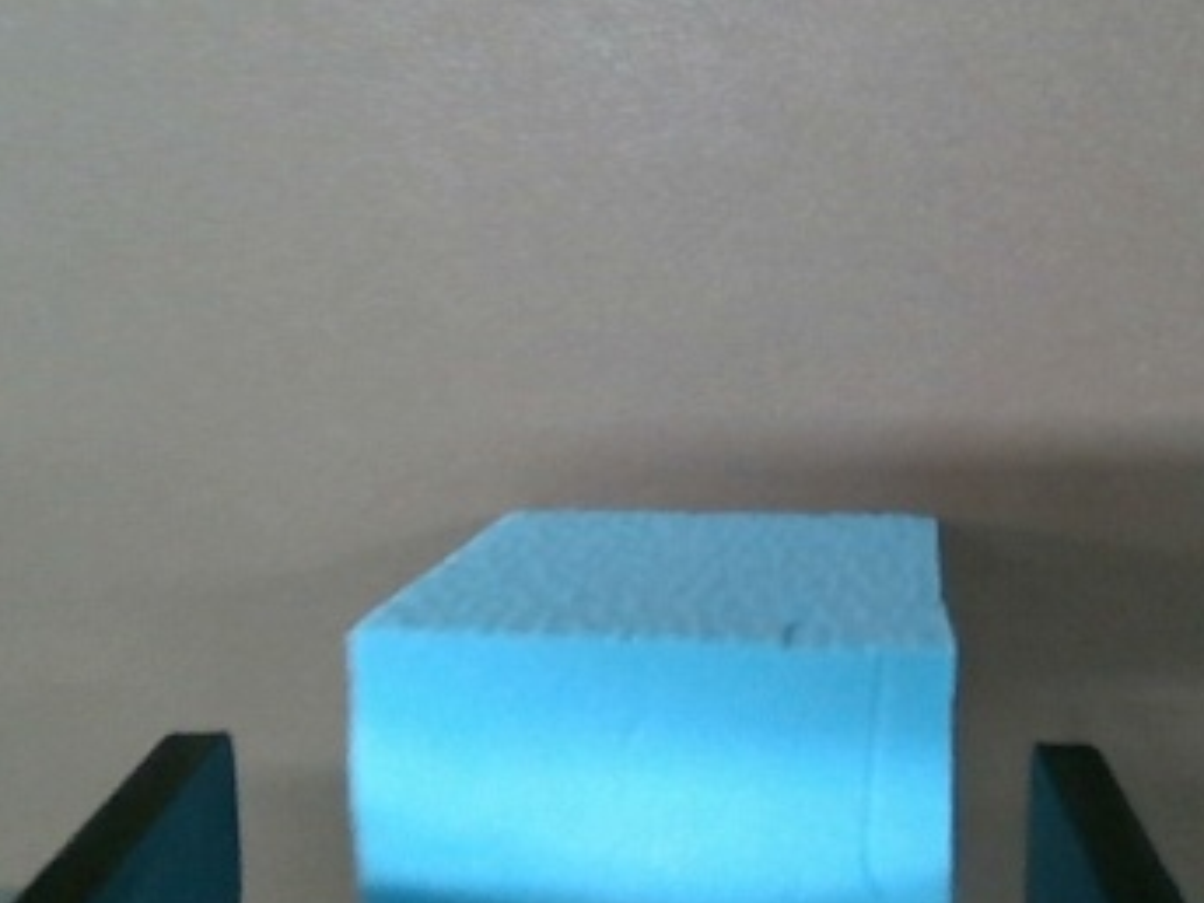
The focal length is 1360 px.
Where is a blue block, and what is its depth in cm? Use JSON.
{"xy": [649, 736], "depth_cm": 12.7}
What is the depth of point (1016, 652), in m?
0.178
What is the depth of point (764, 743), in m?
0.126
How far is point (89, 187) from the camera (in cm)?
19.1
